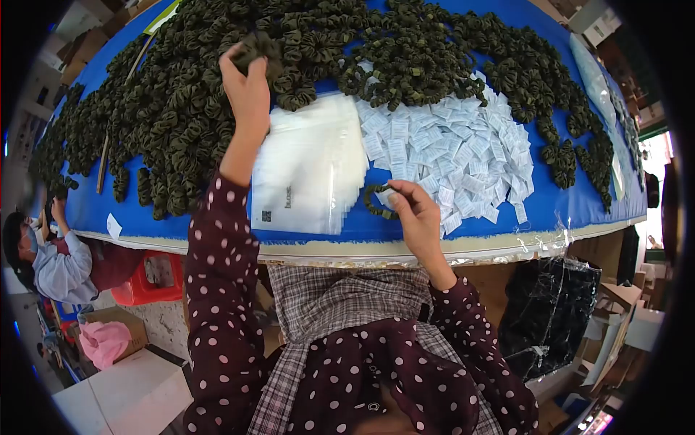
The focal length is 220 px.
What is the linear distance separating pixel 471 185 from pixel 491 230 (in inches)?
4.84

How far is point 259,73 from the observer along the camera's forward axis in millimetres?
228

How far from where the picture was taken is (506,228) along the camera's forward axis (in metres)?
0.41

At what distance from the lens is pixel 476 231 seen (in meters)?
0.41

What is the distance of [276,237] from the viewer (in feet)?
1.41

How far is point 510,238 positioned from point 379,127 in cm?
39.0

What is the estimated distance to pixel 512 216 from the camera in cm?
40.7

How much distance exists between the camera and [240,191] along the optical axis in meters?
0.28

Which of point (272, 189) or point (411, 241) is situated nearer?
point (411, 241)

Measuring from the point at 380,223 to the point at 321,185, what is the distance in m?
0.13

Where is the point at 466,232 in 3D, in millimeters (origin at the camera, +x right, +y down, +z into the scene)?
(265, 41, 411)

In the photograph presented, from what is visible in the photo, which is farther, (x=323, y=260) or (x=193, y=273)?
(x=323, y=260)

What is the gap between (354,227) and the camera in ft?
1.38

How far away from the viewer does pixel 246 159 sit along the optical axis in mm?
269

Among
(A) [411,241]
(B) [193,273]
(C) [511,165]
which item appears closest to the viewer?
(B) [193,273]

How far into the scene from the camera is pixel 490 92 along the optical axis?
38.8 centimetres

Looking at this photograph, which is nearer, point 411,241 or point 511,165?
point 411,241

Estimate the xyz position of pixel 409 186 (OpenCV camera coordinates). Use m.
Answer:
(0.107, -0.040, 0.332)

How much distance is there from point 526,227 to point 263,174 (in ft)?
2.03

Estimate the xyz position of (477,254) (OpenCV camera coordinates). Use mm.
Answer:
(292, 89, 400)

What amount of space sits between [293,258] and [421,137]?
0.34 meters

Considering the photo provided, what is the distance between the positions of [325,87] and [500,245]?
52.6 centimetres

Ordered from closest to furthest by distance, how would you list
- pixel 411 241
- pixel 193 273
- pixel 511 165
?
1. pixel 193 273
2. pixel 411 241
3. pixel 511 165
